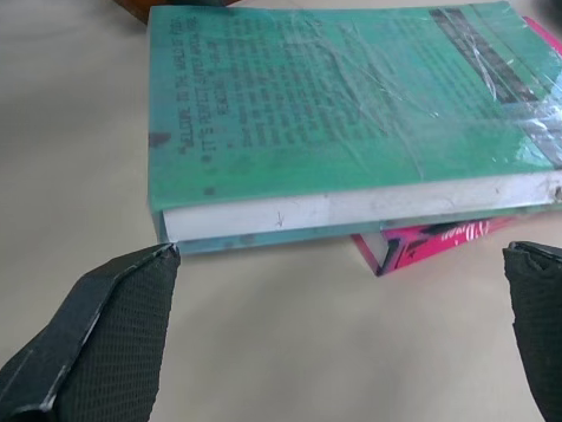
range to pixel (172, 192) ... 0.189 m
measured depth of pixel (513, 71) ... 0.261 m
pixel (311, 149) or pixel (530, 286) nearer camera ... pixel (530, 286)
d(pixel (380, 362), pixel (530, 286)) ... 0.124 m
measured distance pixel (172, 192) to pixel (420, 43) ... 0.180 m
